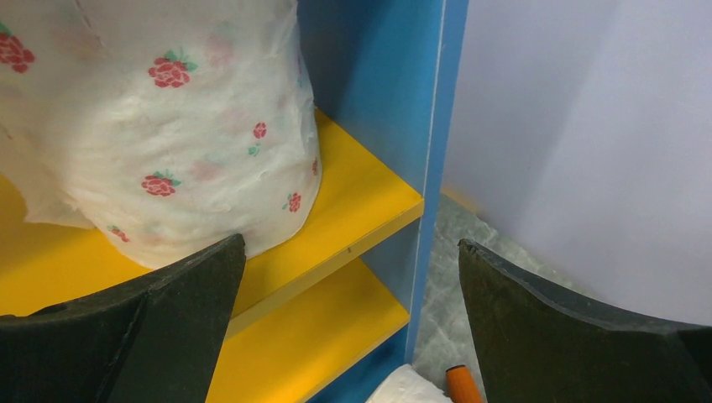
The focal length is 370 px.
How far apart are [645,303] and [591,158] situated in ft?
0.602

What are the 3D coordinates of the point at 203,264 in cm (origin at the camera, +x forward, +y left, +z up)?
(11.4, 5.0, -2.0)

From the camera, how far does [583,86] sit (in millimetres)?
338

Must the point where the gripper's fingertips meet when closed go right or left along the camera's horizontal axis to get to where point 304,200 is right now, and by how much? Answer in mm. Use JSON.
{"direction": "left", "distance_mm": 21}

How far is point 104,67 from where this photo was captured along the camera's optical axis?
95 mm

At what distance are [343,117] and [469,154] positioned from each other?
33.0cm

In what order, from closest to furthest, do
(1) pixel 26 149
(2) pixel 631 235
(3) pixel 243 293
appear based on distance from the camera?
(1) pixel 26 149 < (3) pixel 243 293 < (2) pixel 631 235

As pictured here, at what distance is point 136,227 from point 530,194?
43.5cm

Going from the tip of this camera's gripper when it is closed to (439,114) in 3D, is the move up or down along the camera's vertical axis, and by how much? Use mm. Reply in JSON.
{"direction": "up", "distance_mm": 53}

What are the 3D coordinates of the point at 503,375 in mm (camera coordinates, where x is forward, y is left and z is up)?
(100, -39, -48)

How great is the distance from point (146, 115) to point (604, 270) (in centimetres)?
48.4

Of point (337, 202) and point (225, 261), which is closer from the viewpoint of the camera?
point (225, 261)

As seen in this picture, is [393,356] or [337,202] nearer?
[337,202]

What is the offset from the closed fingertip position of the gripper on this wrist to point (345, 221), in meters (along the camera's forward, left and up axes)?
(0.024, 0.002, 0.009)

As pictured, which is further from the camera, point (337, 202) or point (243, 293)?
point (337, 202)

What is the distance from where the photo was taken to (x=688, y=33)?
0.263 metres

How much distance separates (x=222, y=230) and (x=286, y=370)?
0.157 m

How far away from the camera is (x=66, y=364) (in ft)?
0.204

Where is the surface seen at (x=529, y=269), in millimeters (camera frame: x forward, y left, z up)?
(459, -211, -88)

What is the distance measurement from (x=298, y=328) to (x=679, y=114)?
1.142 feet

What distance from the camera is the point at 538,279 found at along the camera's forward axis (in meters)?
0.100

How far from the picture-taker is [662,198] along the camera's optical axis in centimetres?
33.4

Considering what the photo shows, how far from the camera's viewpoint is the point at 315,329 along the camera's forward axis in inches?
10.82

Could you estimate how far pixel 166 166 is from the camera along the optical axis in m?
0.117

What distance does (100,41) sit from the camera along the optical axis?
91 millimetres

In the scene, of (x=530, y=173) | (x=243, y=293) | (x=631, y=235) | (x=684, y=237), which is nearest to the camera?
(x=243, y=293)

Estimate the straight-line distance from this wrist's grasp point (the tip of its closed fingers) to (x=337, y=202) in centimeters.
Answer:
3.7
